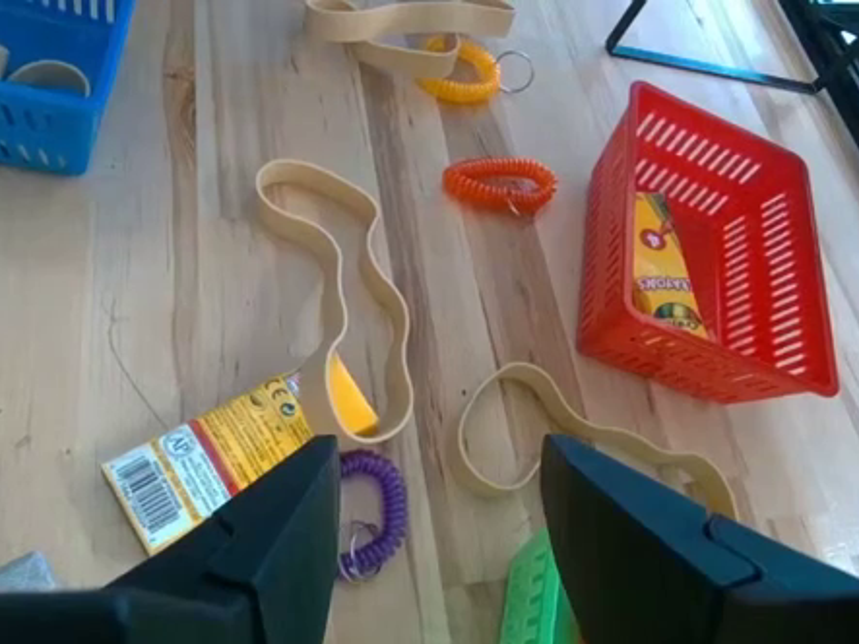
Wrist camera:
Input: Roughly how far is the orange coil at column 497, row 185 from the yellow crayon pack at column 218, row 456 in the actual scene in centimetres? Use a full sentence.
Output: The real-world distance between the orange coil and the yellow crayon pack is approximately 21.2 cm.
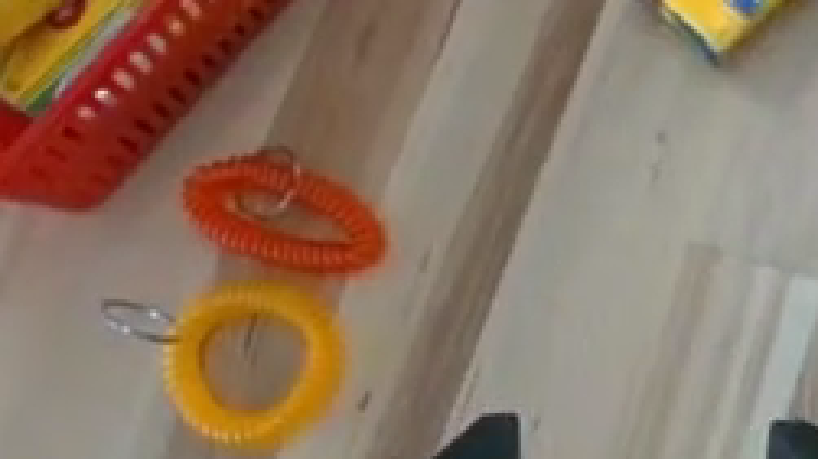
Input: Roughly how far is the yellow coil at column 249, row 362 from the orange coil at column 288, row 216 in the actual scene in centimetres? Use a full sentence.
Output: The real-world distance between the yellow coil at column 249, row 362 and the orange coil at column 288, row 216 is approximately 4.6 cm.
